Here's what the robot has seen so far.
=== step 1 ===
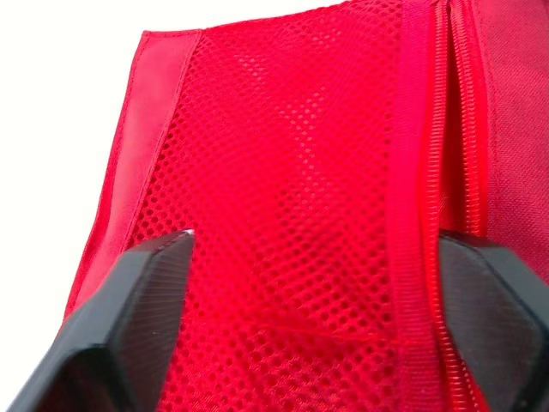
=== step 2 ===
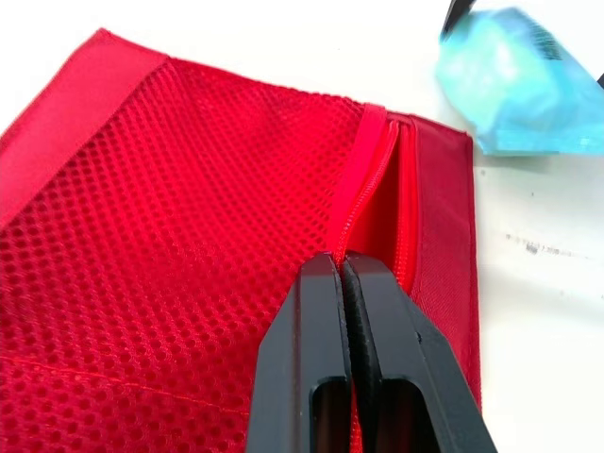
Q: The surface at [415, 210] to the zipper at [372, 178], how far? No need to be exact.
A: about 18mm
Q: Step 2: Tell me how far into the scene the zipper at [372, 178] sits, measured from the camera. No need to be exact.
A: about 125mm
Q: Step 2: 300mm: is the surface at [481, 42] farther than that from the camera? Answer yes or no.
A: no
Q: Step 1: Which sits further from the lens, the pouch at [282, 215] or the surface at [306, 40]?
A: the surface at [306, 40]
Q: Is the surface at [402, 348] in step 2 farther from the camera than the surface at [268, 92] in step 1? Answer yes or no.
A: no
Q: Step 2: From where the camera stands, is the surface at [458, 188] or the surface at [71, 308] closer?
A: the surface at [71, 308]
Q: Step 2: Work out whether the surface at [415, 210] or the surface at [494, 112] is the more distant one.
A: the surface at [494, 112]
